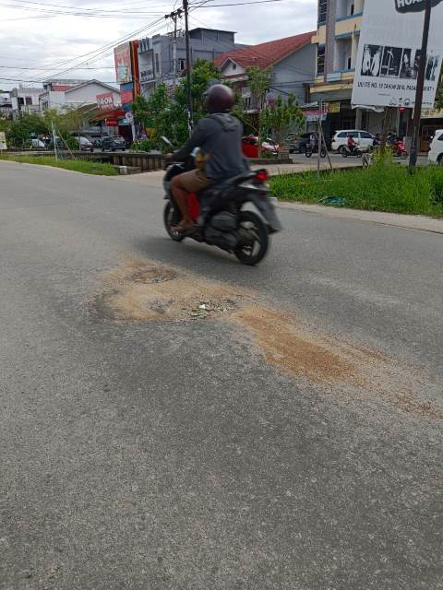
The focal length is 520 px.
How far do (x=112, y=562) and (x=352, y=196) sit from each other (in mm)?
10274

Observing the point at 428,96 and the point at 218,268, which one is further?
the point at 428,96

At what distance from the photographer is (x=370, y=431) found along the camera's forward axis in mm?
2779

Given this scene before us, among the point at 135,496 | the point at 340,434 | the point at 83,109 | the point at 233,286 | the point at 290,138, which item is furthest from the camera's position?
the point at 83,109

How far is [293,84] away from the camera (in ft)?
144

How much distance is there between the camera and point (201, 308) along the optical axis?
468 cm

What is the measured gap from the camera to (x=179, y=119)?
2897 cm

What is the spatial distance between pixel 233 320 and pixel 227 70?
151 ft

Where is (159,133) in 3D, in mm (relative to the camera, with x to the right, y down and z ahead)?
(-3545, -9216, 29734)

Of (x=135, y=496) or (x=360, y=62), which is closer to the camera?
(x=135, y=496)

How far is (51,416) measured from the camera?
299 centimetres

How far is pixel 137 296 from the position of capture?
5.05 meters

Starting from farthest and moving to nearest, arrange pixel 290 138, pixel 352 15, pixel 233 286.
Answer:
pixel 352 15 > pixel 290 138 > pixel 233 286

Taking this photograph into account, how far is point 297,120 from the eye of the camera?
23859mm

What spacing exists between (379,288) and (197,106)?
25.9 m

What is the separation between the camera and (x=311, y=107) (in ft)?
116

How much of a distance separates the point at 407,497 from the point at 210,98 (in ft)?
16.0

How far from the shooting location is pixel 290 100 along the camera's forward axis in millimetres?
23641

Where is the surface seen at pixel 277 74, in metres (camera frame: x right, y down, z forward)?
(4.66, -18.44, 43.59)

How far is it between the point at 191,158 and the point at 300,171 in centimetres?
1200

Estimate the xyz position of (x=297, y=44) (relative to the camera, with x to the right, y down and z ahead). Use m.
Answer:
(6.35, -20.89, 43.56)

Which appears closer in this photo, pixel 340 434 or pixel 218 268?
pixel 340 434

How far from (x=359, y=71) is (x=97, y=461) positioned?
1287 centimetres
